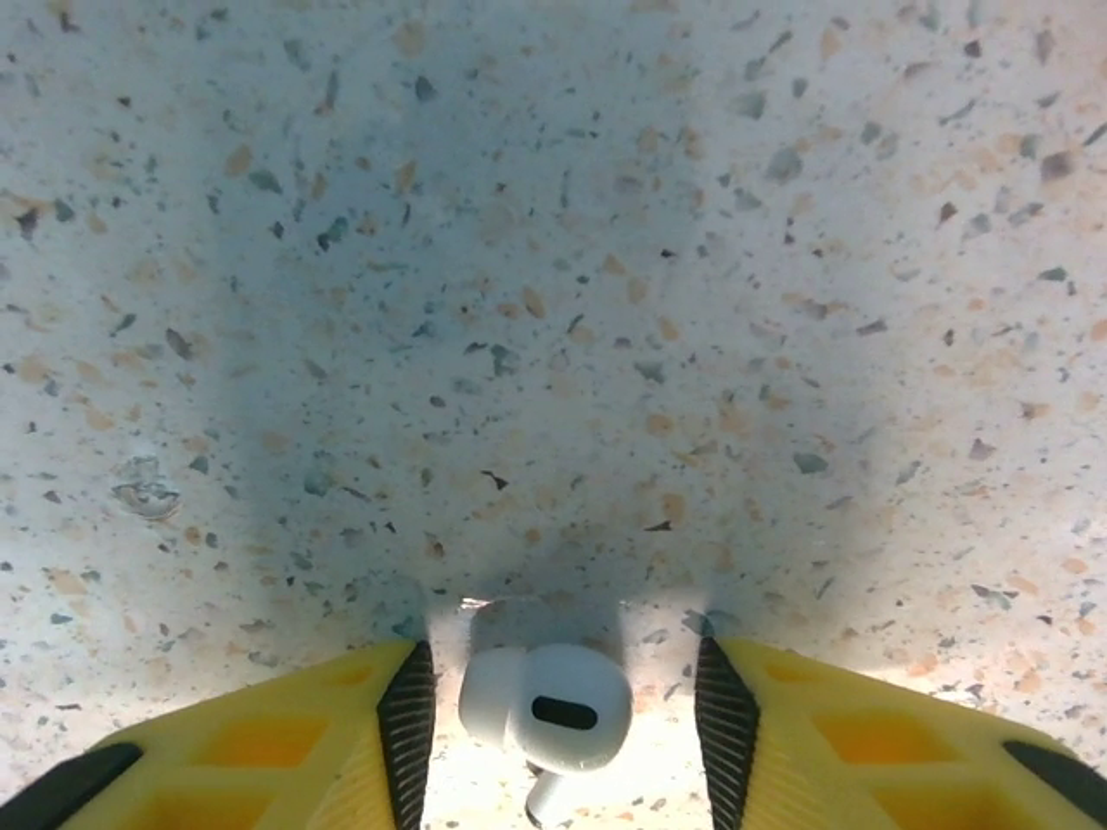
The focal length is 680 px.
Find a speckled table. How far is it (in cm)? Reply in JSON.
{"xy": [554, 260], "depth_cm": 7.3}
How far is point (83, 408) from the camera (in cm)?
7.8
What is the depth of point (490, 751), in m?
0.099
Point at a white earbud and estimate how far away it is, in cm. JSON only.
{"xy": [545, 706], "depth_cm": 8.2}
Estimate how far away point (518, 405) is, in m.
0.079
